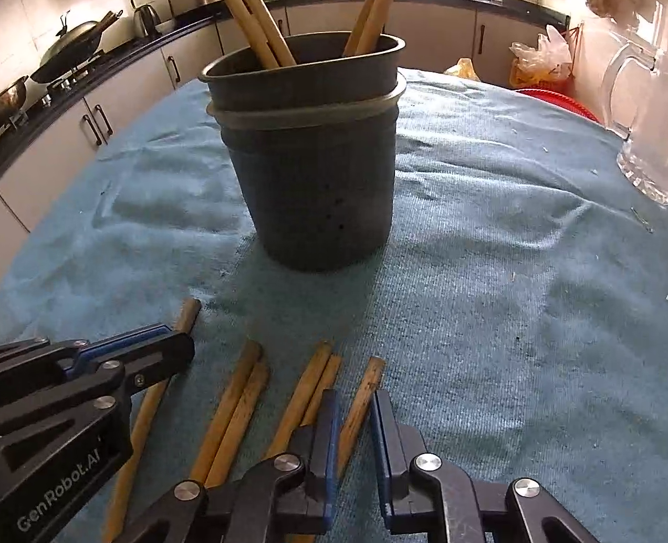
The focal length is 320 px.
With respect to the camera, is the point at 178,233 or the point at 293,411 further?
the point at 178,233

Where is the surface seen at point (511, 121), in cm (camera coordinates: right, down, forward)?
(16.9, -15.5, 25.9)

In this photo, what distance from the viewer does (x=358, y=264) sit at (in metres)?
0.164

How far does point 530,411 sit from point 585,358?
0.150 feet

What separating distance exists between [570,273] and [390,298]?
11.0cm

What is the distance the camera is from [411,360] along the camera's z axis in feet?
0.433

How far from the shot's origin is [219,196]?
0.212 metres

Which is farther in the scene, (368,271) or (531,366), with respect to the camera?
(368,271)

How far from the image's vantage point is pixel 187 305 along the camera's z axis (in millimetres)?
155

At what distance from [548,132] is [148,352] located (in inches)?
14.25

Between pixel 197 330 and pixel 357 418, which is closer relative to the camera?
pixel 357 418

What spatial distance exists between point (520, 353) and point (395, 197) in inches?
4.56

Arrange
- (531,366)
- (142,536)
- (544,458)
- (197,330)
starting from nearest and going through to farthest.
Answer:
(142,536), (544,458), (531,366), (197,330)

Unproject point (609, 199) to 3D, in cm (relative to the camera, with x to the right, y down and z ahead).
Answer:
(22.3, -7.0, 18.9)

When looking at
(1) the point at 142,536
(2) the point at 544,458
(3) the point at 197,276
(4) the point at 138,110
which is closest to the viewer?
(1) the point at 142,536

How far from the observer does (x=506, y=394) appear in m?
0.117

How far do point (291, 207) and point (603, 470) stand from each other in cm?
18.6

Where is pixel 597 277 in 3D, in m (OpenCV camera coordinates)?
(0.158, -0.003, 0.147)

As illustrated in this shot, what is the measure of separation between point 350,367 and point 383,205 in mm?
76

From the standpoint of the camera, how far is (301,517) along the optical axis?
5.7cm

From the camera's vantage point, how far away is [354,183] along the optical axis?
0.128m

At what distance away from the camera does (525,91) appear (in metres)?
0.592

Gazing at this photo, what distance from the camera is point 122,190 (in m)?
0.244
